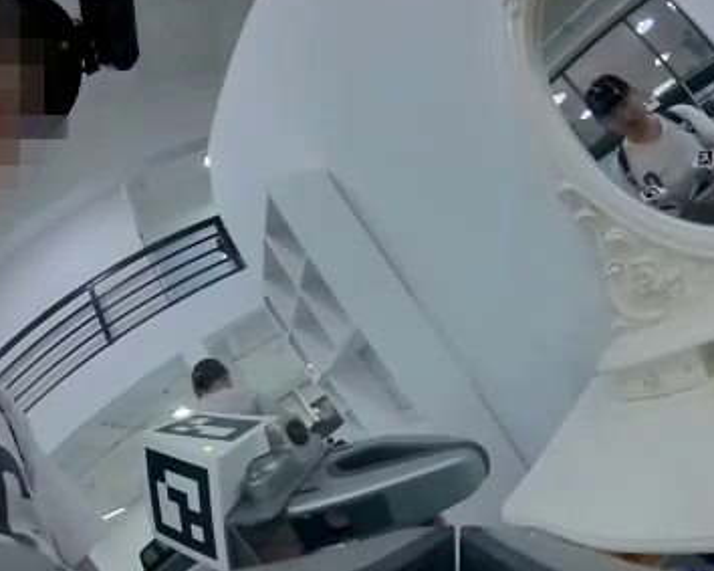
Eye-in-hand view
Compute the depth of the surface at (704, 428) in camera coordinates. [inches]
The camera is 8in from the surface at (704, 428).

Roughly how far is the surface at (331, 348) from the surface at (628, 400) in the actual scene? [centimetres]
I'd say 134cm.

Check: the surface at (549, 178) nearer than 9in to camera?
no

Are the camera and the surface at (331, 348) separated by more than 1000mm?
yes

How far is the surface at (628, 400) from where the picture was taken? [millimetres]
Close to 386mm.

